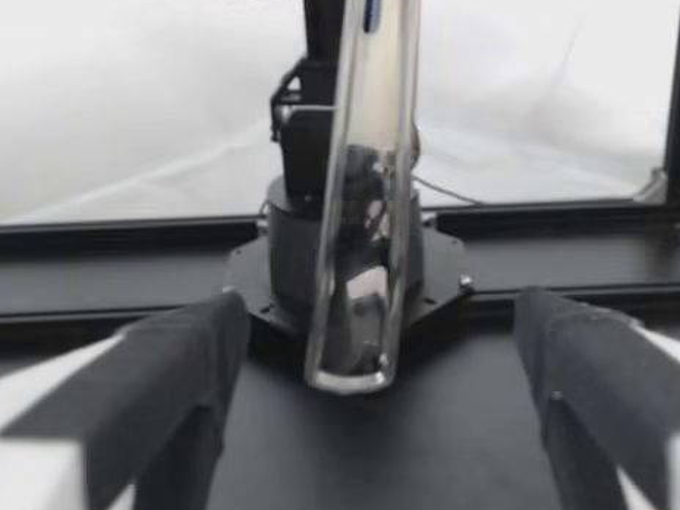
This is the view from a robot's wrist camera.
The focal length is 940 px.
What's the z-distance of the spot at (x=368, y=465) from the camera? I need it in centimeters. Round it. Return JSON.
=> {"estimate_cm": 58}
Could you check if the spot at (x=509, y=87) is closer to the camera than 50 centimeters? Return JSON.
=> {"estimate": false}
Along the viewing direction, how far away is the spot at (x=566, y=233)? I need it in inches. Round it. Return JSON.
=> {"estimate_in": 33}
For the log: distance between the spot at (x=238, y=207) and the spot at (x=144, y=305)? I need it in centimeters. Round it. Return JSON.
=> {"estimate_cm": 20}
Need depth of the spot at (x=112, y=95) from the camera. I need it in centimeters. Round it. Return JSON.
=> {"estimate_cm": 96}
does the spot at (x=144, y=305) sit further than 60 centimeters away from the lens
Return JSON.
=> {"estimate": true}
